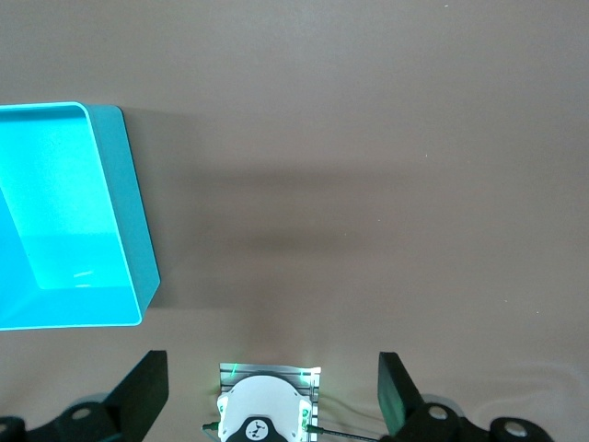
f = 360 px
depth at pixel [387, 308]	25.1 in
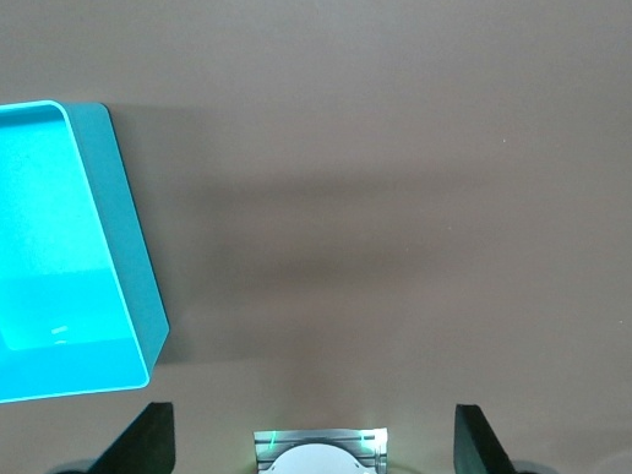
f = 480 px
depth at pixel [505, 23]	19.5 in
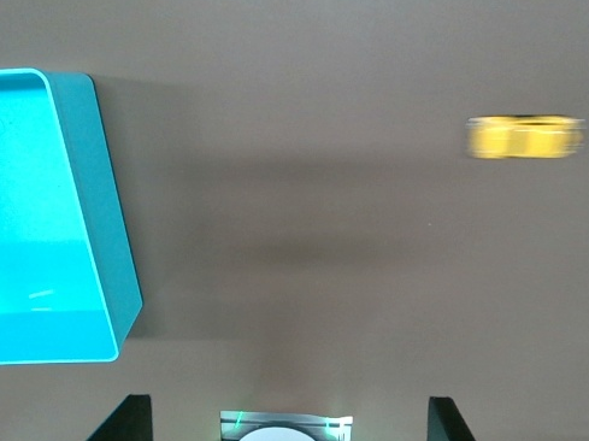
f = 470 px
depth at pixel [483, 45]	19.1 in
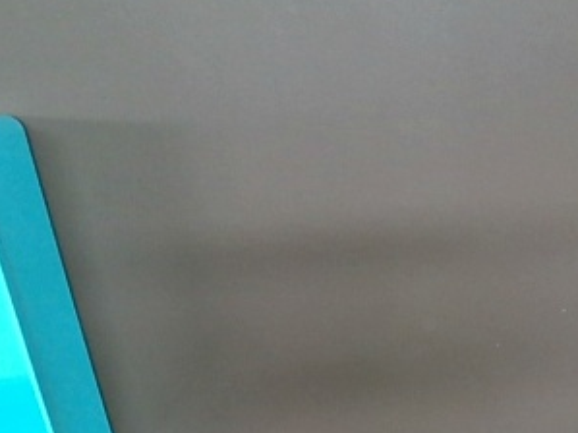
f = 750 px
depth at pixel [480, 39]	20.7 in
